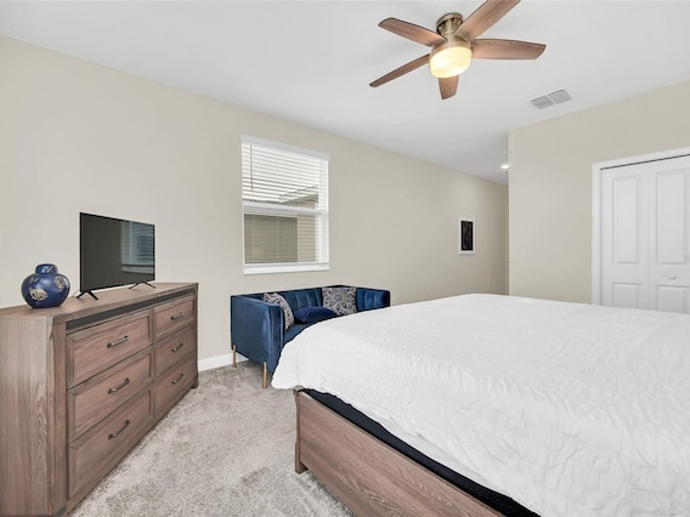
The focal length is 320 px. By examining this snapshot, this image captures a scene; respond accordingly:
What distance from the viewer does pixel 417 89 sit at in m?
3.09

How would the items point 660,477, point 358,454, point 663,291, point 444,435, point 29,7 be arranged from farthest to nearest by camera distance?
point 663,291 → point 29,7 → point 358,454 → point 444,435 → point 660,477

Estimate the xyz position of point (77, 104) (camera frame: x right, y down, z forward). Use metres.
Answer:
(-2.16, -1.24, 2.53)

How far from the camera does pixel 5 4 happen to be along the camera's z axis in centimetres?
198

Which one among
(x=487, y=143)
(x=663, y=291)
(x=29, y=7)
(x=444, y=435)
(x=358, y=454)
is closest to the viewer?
(x=444, y=435)

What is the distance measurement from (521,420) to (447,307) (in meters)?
1.34

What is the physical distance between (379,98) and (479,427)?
125 inches

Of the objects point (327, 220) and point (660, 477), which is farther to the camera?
point (327, 220)

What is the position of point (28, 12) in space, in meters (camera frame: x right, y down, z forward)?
(-2.09, -1.62, 2.06)

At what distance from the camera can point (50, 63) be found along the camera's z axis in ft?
7.93

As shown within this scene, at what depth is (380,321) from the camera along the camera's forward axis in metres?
1.73

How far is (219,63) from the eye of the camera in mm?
2627

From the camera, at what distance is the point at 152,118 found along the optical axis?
9.50 ft

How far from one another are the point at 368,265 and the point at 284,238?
4.58ft

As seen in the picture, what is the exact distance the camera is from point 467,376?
1.03m

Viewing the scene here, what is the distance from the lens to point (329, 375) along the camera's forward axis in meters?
1.45

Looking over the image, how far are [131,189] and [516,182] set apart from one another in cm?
433

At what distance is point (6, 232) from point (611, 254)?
5472 millimetres

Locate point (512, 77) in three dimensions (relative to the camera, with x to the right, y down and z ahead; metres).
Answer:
(1.51, -1.65, 2.92)

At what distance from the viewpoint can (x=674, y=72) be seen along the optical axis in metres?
2.89

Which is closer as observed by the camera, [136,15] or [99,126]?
[136,15]

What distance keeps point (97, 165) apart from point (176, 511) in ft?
8.52

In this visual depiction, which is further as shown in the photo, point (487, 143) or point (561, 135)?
point (487, 143)
